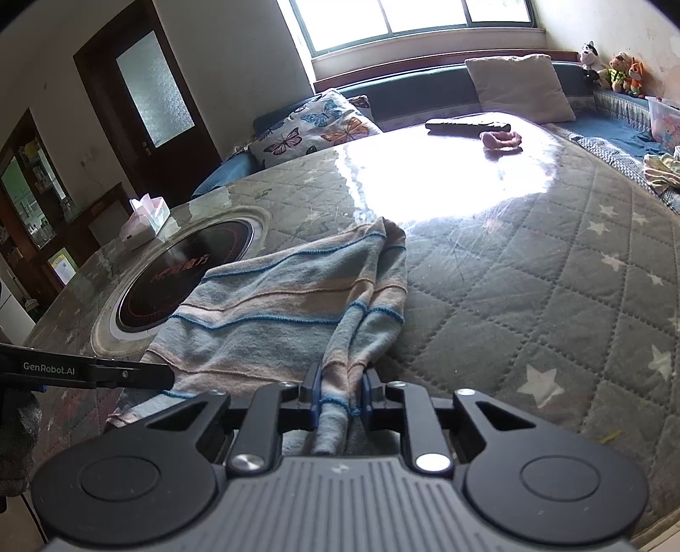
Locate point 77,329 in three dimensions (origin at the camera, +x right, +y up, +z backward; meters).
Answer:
(-0.444, -0.061, -0.398)

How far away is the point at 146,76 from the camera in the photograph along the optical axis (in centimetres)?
176.8

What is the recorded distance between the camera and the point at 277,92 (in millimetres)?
1713

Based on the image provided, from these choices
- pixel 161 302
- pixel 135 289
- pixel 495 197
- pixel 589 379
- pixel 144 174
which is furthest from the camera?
pixel 144 174

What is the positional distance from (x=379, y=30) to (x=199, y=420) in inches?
113.72

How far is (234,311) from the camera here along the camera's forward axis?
21.4 cm

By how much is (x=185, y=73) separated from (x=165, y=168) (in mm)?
871

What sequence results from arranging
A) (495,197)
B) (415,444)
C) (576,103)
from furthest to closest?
(576,103)
(495,197)
(415,444)

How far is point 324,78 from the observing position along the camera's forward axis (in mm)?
2076

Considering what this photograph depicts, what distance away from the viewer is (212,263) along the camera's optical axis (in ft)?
1.242

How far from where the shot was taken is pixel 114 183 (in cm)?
203.8

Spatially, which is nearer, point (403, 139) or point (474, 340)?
point (474, 340)

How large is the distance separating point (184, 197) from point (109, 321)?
2343 mm

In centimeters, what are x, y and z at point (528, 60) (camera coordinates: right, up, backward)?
(110.9, 138.1, -122.8)

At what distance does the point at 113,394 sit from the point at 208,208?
43.3 centimetres

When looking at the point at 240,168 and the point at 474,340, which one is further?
the point at 240,168

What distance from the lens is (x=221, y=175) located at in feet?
4.646

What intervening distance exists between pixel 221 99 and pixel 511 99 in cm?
182.4

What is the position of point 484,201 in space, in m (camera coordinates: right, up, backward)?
(0.147, 0.095, -0.290)

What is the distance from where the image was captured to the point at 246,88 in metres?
1.686

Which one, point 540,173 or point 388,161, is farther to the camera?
point 388,161

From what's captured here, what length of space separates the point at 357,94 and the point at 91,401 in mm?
1905

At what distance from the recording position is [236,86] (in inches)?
65.74
